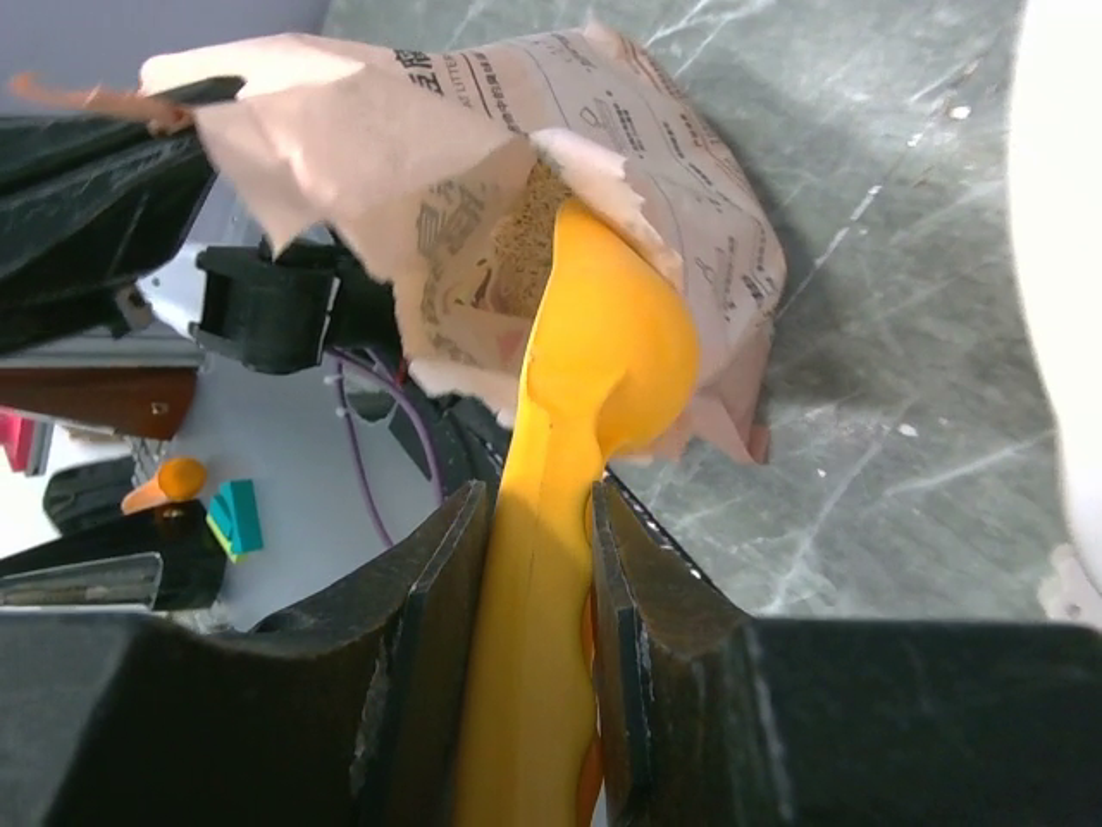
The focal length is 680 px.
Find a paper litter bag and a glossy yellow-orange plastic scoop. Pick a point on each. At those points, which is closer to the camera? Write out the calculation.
Paper litter bag: pixel (441, 162), depth ~ 20.7 cm
Glossy yellow-orange plastic scoop: pixel (613, 352), depth ~ 17.7 cm
Depths: 17.7 < 20.7
Answer: glossy yellow-orange plastic scoop
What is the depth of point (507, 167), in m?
0.227
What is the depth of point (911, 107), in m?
0.309
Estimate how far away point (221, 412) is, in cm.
75.6
